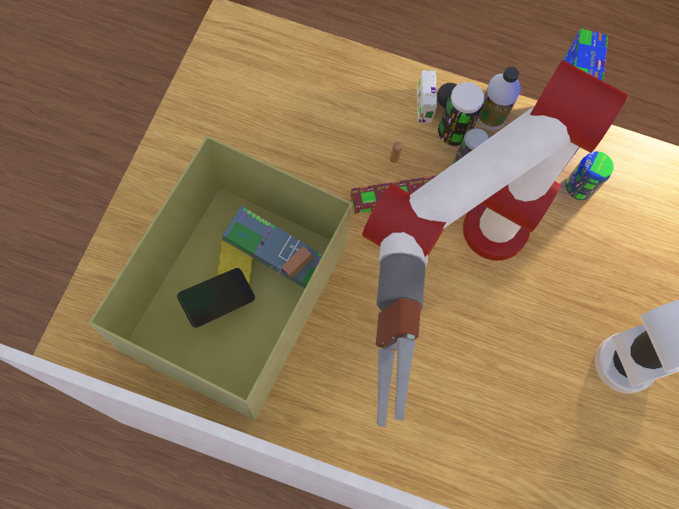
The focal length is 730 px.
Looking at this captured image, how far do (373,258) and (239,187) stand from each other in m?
0.311

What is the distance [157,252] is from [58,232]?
1203 millimetres

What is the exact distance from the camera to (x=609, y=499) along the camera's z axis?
1.373 m

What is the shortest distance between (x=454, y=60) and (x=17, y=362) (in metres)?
1.994

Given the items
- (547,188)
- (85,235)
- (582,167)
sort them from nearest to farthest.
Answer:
1. (547,188)
2. (582,167)
3. (85,235)

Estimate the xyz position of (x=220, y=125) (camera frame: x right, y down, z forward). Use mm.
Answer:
(-262, -285, 1602)

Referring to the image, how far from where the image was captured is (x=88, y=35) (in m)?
2.675

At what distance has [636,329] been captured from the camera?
1.342 m

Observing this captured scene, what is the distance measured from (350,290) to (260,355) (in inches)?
8.86

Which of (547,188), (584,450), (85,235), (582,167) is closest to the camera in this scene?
(547,188)

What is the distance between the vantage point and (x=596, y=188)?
1523 millimetres

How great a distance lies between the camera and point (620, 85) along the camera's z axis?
2.716m

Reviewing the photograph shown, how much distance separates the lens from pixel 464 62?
2716 mm

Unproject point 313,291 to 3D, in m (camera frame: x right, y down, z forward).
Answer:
(-0.048, 0.068, 1.348)

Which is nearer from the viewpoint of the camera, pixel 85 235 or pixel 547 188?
pixel 547 188

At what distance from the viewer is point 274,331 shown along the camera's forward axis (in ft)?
4.749

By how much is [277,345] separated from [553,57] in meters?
1.991

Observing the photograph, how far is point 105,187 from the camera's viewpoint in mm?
2472

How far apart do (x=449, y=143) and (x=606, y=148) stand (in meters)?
0.357

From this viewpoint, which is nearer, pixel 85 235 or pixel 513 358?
pixel 513 358

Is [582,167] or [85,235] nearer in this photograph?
[582,167]

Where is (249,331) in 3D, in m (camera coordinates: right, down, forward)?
(-0.179, 0.153, 1.445)

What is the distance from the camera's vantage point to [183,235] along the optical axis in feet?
4.799
